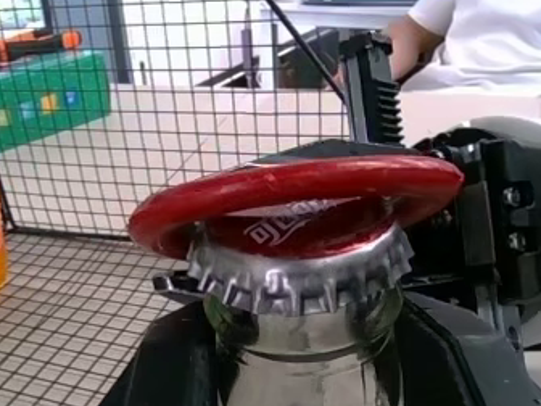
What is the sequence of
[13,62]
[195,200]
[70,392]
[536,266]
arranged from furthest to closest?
[13,62] → [70,392] → [536,266] → [195,200]

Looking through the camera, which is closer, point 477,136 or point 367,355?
point 367,355

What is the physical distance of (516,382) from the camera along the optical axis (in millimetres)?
68

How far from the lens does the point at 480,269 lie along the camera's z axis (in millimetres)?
139

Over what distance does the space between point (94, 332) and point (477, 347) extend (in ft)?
0.988

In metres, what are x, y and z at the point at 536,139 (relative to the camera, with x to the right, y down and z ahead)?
(0.062, -0.015, 0.152)

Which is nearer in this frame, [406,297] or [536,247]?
[406,297]

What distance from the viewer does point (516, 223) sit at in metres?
0.135

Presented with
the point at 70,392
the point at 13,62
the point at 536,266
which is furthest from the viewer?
the point at 13,62

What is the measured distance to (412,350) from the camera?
83mm

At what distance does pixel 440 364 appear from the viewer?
0.245 ft

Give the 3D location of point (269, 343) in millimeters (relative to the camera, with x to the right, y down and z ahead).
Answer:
(0, 17, 78)

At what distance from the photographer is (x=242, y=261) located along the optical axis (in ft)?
0.238

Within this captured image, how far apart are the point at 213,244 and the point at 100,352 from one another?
27.6 cm

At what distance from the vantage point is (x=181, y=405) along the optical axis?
0.066m

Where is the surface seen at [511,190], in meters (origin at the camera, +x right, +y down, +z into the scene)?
(0.051, -0.002, 0.137)

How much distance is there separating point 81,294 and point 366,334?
13.10 inches

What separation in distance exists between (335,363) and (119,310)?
0.304 metres

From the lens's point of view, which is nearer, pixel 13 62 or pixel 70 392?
pixel 70 392

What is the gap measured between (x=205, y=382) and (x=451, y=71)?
1031 millimetres

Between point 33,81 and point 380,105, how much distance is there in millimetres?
532

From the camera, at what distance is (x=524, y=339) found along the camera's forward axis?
6.56 inches

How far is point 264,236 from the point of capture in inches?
2.91
